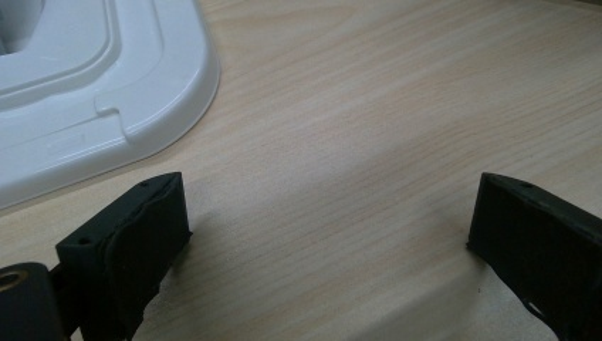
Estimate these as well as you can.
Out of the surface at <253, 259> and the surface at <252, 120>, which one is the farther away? surface at <252, 120>
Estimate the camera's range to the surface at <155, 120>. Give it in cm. 10.6
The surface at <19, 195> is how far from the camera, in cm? 10.3
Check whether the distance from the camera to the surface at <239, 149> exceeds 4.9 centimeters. yes
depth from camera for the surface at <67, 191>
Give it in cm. 10.8
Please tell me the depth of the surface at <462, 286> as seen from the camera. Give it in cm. 9.5
